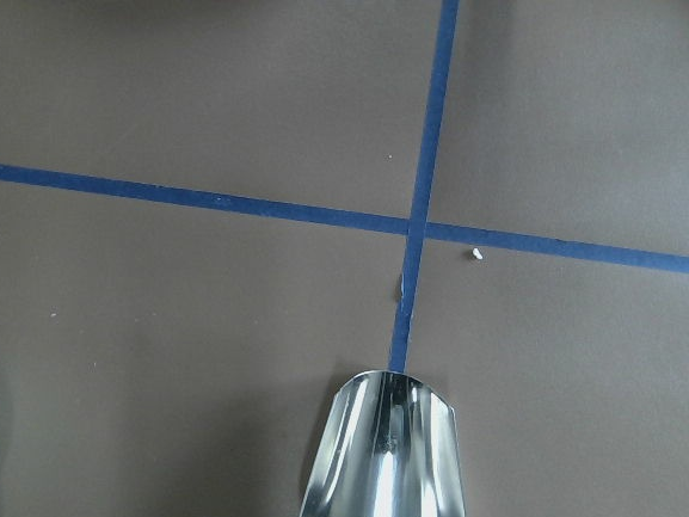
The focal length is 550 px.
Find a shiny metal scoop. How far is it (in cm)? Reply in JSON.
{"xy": [382, 510], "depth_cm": 31.7}
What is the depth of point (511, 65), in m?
0.336
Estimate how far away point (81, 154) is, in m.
0.342
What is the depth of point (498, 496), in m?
0.342
